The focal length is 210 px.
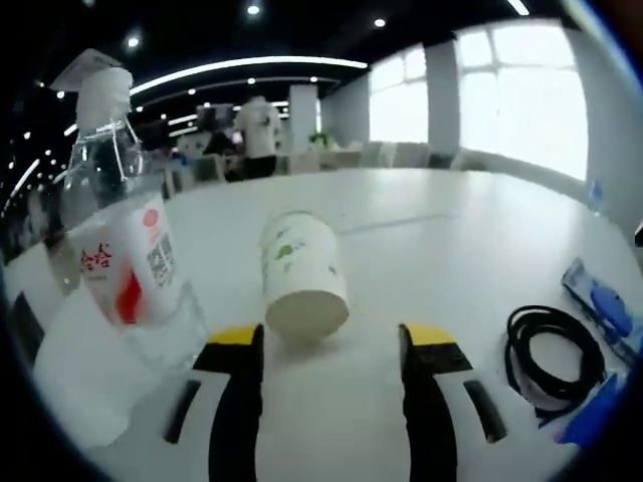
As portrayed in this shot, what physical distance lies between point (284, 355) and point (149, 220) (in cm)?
11.2

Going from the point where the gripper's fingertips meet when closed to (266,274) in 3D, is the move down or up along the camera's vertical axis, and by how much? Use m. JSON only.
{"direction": "up", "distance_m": 0.028}

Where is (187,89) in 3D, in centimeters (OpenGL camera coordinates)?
(-322.4, 329.5, -313.3)

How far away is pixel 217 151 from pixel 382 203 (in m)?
2.20

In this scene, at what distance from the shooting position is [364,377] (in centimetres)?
10.6

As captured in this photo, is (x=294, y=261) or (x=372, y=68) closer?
(x=294, y=261)

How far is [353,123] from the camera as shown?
15.377ft

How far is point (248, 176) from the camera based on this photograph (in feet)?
7.36

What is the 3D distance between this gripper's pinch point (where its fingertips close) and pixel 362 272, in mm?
91

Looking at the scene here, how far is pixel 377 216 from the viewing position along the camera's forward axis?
0.35 meters

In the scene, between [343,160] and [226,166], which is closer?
[226,166]

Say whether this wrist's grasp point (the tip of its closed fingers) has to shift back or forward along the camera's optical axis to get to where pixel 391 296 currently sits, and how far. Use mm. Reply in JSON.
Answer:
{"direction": "forward", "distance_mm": 49}

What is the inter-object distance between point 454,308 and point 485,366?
6.2 cm

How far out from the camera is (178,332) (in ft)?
0.27

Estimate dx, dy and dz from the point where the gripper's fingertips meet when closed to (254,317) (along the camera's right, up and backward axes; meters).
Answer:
(-0.057, -0.014, -0.029)

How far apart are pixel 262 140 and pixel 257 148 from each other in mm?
108

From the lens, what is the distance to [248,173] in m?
2.23

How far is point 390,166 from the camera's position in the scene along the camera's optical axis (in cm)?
226.1

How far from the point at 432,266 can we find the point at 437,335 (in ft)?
0.46

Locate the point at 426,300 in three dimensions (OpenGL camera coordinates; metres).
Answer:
(0.082, -0.056, -0.164)

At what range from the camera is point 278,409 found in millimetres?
86

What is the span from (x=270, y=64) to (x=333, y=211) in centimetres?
487.3

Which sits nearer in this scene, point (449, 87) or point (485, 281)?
point (485, 281)

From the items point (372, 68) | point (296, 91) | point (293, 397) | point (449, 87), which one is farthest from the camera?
point (296, 91)

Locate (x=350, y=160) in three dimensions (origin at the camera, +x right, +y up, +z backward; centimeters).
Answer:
(28.6, 108.9, -293.2)

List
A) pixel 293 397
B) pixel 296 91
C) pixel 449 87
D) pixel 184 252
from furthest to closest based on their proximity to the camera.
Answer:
pixel 296 91
pixel 449 87
pixel 184 252
pixel 293 397

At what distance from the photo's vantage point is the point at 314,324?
0.12 metres
